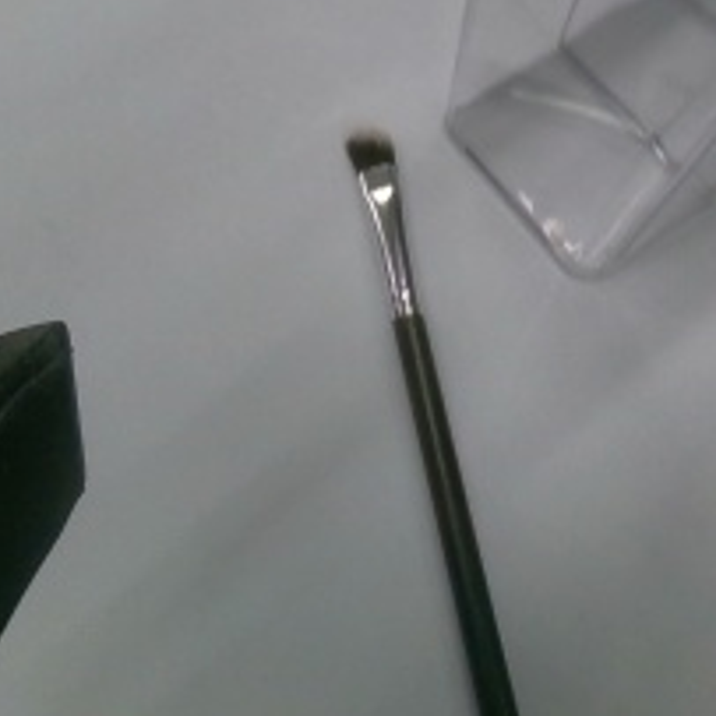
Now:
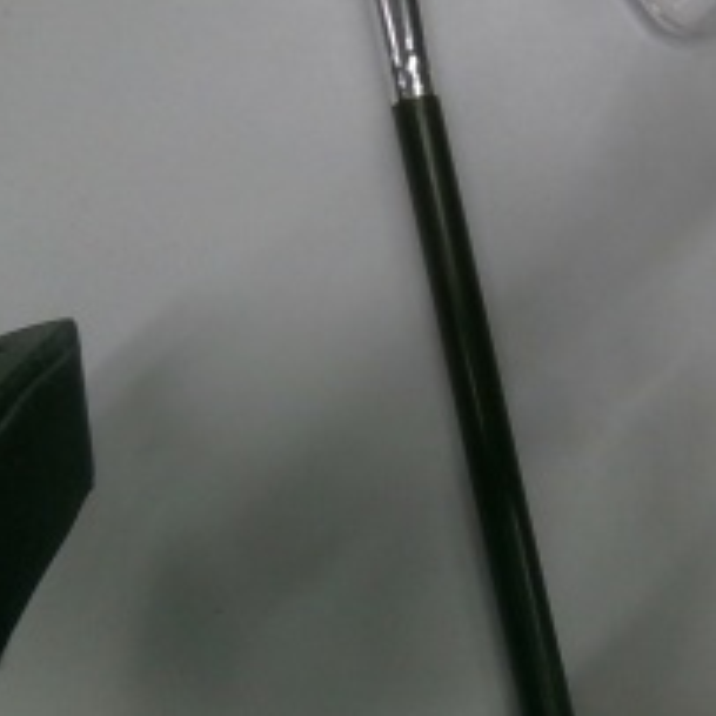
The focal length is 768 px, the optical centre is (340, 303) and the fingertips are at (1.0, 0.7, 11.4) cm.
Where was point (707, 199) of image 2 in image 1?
[613, 382]
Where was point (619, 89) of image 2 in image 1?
[546, 311]
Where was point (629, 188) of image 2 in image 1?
[558, 376]
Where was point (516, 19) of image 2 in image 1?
[475, 267]
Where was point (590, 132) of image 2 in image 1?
[528, 339]
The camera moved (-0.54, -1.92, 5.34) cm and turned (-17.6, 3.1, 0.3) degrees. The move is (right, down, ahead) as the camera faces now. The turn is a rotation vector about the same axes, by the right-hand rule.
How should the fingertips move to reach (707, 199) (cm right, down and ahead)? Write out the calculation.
Same point in image 1: (613, 382)
Lens distortion: small
Corrected for the turn = (613, 382) rotated by (17.6, -3.1, -0.3) degrees = (571, 143)
Shift in x = 571 - 707 = -136 px
Pixels from centre = 571 - 340 = 231 px
Depth = (focal length × move right - pixels from centre × move ahead) / shift = (768 × (-0.54) - 231 × 5.34) / (-136) = (-414.72 - 1233.54) / (-136) = -1648.26 / (-136) = 12.1 cm
Right of the camera = (x - centre x) × depth / focal length = (707 - 340) × 12.1 / 768 = 5.8 cm
Down from the camera = (y - centre y) × depth / focal length = (199 - 303) × 12.1 / 768 = -1.6 cm
From the fingertips = (right, down, depth) - fingertips = (5.8, -1.6, 12.1) - (1.0, 0.7, 11.4) = (4.8, -2.3, 0.7) cm
Would closing now pinch that exact spot? no
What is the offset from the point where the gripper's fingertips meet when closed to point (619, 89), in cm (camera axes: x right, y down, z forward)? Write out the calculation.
Same point in image 1: (546, 311)
Lens distortion: small
Corrected for the turn = (546, 311) rotated by (17.6, -3.1, -0.3) degrees = (509, 69)
Shift in x = 509 - 619 = -110 px
Pixels from centre = 509 - 340 = 169 px
Depth = (focal length × move right - pixels from centre × move ahead) / shift = (768 × (-0.54) - 169 × 5.34) / (-110) = (-414.72 - 902.46) / (-110) = -1317.18 / (-110) = 12.0 cm
Right of the camera = (x - centre x) × depth / focal length = (619 - 340) × 12.0 / 768 = 4.4 cm
Down from the camera = (y - centre y) × depth / focal length = (89 - 303) × 12.0 / 768 = -3.3 cm
From the fingertips = (right, down, depth) - fingertips = (4.4, -3.3, 12.0) - (1.0, 0.7, 11.4) = (3.4, -4.0, 0.6) cm
Would closing now pinch that exact spot? no
